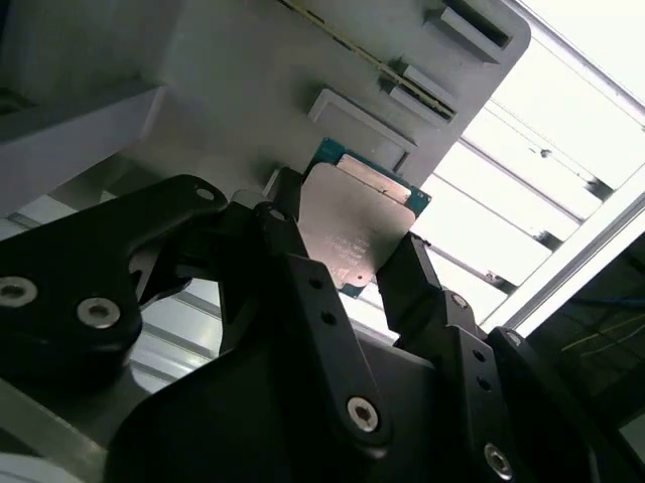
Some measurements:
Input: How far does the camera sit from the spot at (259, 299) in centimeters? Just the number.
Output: 9.1
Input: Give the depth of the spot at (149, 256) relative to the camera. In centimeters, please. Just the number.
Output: 8.9
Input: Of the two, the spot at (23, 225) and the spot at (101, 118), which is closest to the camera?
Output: spot at (101, 118)
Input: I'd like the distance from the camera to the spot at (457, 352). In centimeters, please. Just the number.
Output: 9.1
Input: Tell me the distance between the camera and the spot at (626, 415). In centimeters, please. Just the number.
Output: 113.7
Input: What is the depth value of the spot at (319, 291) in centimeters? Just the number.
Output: 8.5
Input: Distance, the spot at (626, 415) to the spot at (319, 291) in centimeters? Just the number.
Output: 145.8
